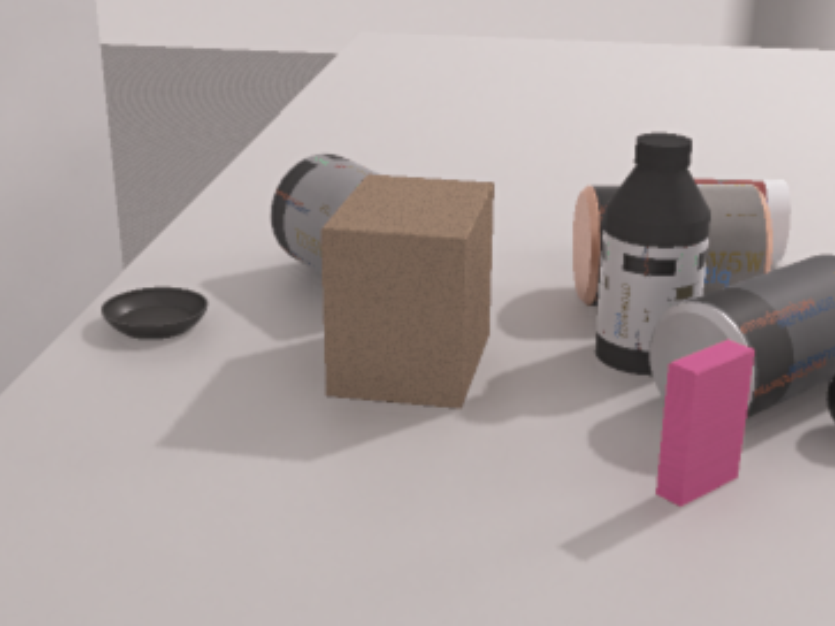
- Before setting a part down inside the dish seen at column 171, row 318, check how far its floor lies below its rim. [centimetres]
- about 0.9 centimetres
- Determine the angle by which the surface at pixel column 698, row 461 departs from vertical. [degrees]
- about 0°
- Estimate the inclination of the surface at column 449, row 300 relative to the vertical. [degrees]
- about 0°
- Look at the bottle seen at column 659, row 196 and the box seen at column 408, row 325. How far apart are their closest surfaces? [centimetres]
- about 6.3 centimetres
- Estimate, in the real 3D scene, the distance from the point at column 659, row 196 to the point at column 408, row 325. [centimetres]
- about 14.9 centimetres
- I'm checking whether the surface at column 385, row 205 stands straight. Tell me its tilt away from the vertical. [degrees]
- about 90°
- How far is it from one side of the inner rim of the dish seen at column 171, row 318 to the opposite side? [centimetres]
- about 5.9 centimetres
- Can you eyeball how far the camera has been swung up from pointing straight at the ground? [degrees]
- about 68°
